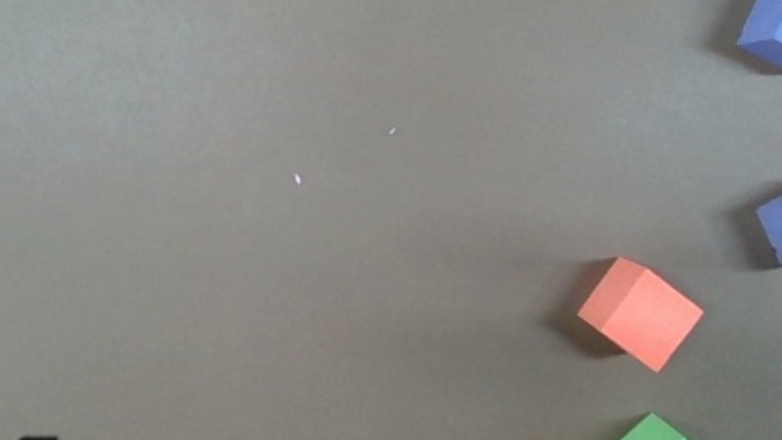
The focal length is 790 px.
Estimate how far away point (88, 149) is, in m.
0.662
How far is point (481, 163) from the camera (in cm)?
67.3
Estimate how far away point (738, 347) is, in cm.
68.9
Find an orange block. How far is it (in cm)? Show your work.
Position in the image: (641, 315)
Edges: (596, 280), (680, 343)
Span in pixels = √((680 - 596)² + (343 - 280)²) = 105 px
Real span ≈ 8.4 cm
Depth = focal length × real span / span in pixels = 790 × 8.4 / 105 = 63.2 cm
